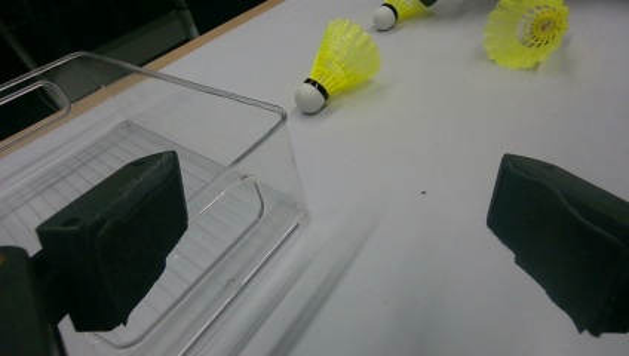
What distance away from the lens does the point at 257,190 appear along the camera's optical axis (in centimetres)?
16.6

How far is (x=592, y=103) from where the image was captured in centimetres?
24.5

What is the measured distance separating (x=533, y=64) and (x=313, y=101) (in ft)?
0.651

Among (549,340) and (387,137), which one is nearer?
(549,340)

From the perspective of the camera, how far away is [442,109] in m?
0.270

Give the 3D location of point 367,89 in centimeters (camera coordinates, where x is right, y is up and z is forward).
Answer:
(5.3, 8.5, 31.2)

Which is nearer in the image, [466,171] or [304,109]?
[466,171]

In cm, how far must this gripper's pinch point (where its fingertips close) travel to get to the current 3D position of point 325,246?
8.3

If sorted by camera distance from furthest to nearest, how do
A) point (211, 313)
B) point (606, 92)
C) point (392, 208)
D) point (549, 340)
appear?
point (606, 92)
point (392, 208)
point (211, 313)
point (549, 340)

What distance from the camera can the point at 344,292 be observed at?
0.165 metres

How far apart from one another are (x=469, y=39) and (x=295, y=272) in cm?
33.0

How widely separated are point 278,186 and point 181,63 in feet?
1.150

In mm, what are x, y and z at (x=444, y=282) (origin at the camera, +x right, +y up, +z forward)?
(66, -53, 161)

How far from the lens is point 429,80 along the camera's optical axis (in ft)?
1.005

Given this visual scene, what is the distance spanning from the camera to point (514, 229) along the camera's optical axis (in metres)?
0.080

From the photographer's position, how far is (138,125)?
318 mm

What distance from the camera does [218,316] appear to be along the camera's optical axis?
0.546 ft

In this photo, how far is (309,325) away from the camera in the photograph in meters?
0.156

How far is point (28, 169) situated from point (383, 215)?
0.332 m

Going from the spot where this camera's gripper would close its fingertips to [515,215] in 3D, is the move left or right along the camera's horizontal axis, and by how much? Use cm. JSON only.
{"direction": "right", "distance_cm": 4.0}

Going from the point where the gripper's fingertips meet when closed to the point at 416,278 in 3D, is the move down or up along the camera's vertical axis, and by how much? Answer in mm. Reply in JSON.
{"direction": "down", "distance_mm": 45}

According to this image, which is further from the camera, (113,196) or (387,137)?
(387,137)

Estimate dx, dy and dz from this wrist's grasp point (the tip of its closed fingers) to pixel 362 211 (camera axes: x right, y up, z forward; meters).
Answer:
(0.021, -0.015, 0.091)

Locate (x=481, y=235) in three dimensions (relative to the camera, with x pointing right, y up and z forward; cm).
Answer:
(9.3, -3.2, 17.7)

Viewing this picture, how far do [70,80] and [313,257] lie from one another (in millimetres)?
281

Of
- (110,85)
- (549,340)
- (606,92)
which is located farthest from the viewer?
(110,85)

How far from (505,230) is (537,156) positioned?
0.166 m
